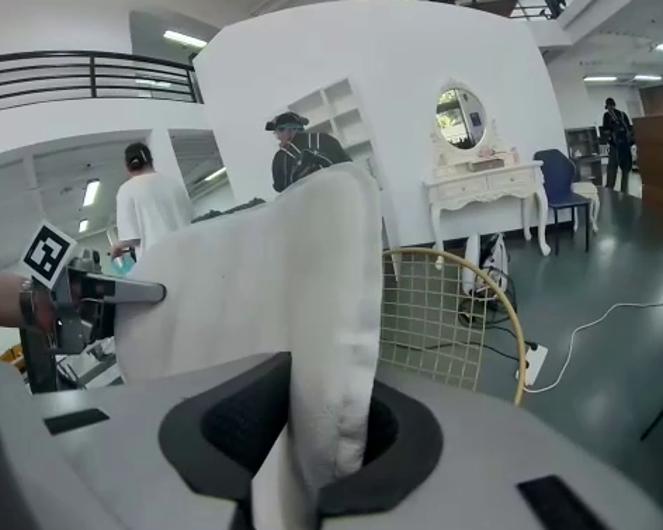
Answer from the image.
Give the pixel coordinates of a chair.
=> (465, 319)
Let me know the depth of pixel (412, 86). Answer in m. Reply in plain English.
=> It's about 1.51 m away.
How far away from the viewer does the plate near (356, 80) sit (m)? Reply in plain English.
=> There isn't a plate in this view.
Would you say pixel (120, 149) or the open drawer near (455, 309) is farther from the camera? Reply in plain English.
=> I don't see any open drawer in this image.
What's the camera's distance to pixel (403, 134) (m)? Reply in plain English.
=> Maybe 1.74 m.
